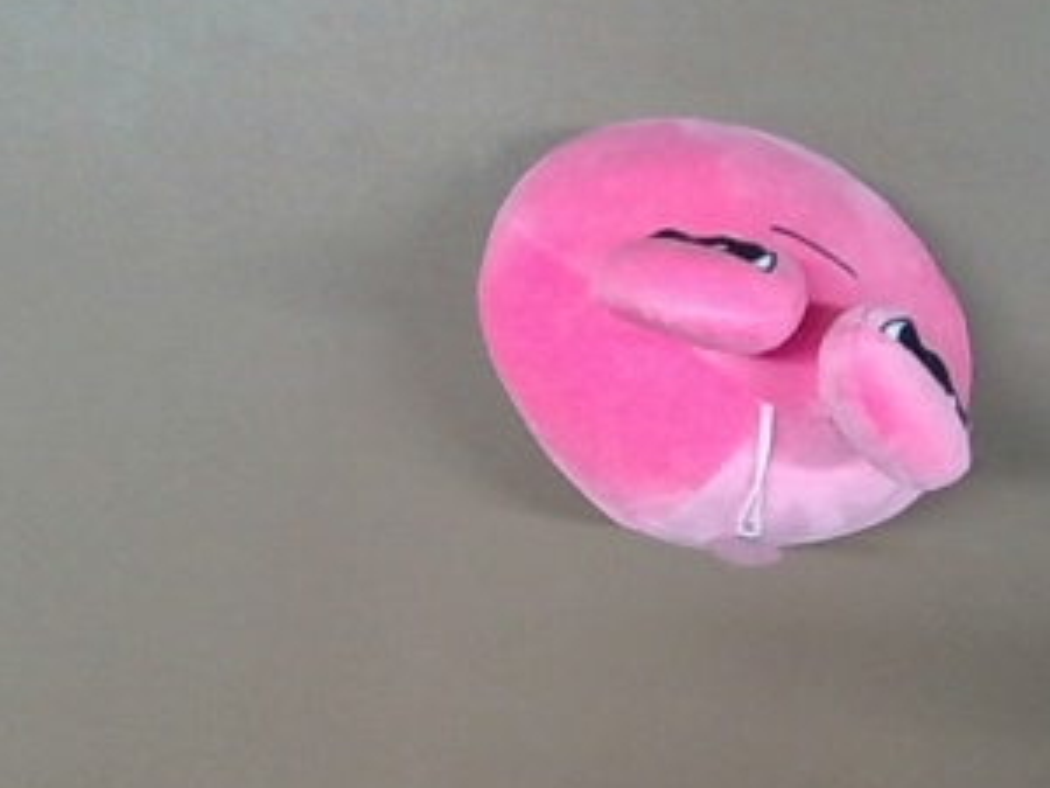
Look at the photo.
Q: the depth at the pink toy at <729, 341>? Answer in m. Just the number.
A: 0.386
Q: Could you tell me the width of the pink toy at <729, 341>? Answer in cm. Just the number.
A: 15.1
